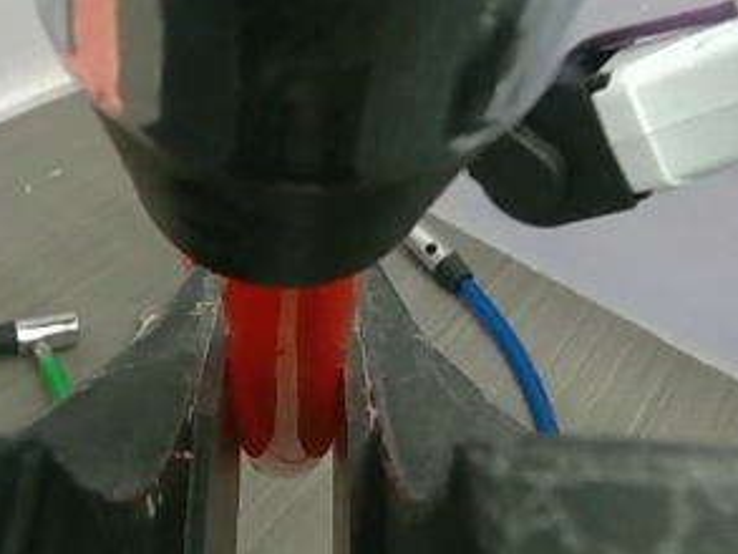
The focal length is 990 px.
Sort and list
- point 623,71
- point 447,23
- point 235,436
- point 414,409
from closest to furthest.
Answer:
point 447,23 → point 414,409 → point 235,436 → point 623,71

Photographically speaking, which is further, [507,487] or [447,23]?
[447,23]

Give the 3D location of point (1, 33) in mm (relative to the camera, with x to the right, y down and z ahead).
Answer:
(-315, -207, 809)

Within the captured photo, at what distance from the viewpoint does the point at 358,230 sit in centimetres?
7.8

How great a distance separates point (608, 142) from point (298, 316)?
331mm

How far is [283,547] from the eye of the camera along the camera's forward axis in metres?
0.565

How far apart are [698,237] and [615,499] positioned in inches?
32.04

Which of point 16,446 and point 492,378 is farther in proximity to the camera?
point 492,378

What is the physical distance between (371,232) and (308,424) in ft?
0.127

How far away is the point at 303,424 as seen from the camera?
0.112m

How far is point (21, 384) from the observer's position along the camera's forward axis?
0.609m

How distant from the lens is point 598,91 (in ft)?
1.314

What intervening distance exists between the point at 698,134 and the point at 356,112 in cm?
35.5

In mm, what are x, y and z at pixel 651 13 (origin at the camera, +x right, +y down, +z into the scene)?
(211, -197, 737)

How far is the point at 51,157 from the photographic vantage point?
0.794m

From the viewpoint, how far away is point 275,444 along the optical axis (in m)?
0.116

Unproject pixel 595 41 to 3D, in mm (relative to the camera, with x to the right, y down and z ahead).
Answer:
(102, -106, 444)

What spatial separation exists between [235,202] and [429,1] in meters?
0.022

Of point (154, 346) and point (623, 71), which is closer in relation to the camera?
point (154, 346)

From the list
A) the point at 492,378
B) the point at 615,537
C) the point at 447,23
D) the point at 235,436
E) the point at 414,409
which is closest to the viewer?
the point at 615,537

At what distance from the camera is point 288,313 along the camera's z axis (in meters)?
0.097

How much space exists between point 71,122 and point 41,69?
7.5 centimetres

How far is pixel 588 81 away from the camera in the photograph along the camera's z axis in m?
0.405
